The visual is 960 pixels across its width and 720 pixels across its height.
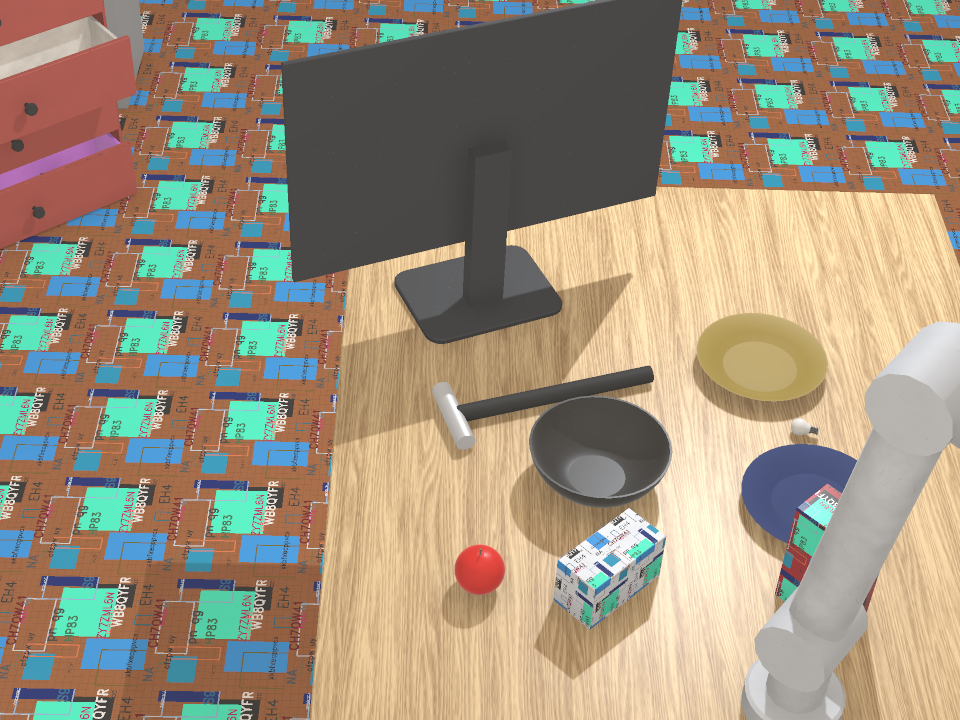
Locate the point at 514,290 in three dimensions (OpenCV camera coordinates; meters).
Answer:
(0.052, -0.105, 2.446)

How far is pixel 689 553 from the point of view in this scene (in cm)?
208.8

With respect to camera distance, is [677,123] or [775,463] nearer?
[775,463]

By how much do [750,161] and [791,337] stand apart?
5.496 ft

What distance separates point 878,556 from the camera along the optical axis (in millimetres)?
1665

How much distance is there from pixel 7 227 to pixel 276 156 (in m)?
0.675

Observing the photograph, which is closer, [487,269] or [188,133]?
[487,269]

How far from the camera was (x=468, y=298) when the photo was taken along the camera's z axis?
7.897 ft

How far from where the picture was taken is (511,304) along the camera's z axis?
7.945 feet

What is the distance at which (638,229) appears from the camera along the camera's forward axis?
2.584 m

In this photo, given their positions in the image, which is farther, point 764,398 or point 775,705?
point 764,398

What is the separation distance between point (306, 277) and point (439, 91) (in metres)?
0.329

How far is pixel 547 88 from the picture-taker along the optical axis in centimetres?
223.8

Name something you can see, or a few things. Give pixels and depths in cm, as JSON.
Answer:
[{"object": "bulb", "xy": [802, 427], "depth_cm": 223.8}, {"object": "plate", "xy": [762, 357], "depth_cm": 236.5}]

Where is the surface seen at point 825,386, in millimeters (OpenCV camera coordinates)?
(496, 38, 2330)

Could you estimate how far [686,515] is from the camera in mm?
2136

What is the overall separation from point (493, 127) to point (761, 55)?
228.1cm

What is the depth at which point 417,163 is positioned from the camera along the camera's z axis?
223.0 centimetres
